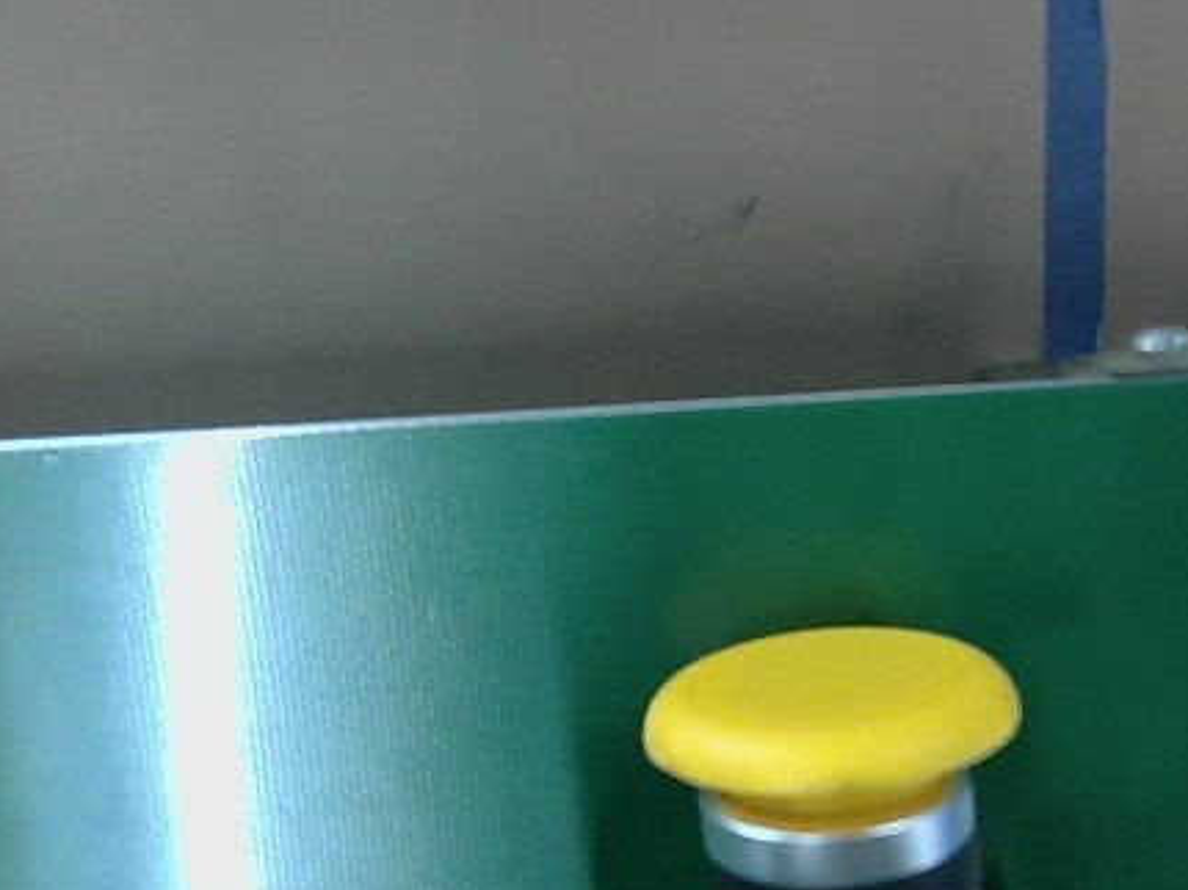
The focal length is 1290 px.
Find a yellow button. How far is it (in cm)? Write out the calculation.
Pixel: (821, 728)
Endpoints: (645, 728), (1015, 728)
Size in the image = 1015 - 645 = 370 px
Physical size ≈ 4.1 cm
Distance from the camera = focal length × physical size / size in the image = 1290 × 4.1 / 370 = 14.3 cm
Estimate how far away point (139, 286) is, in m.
0.222
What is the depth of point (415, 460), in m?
0.154
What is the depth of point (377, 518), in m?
0.156
